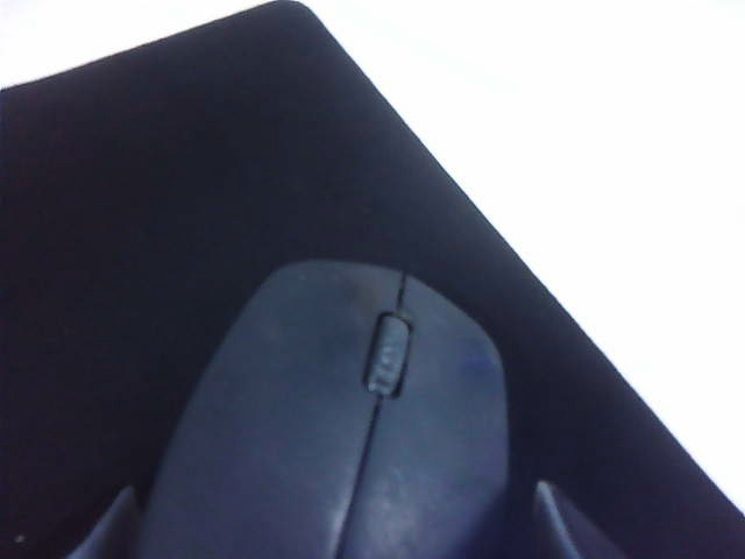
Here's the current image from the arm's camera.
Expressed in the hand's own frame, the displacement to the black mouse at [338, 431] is 0.1 cm to the right, 1.1 cm up and 0.4 cm forward.
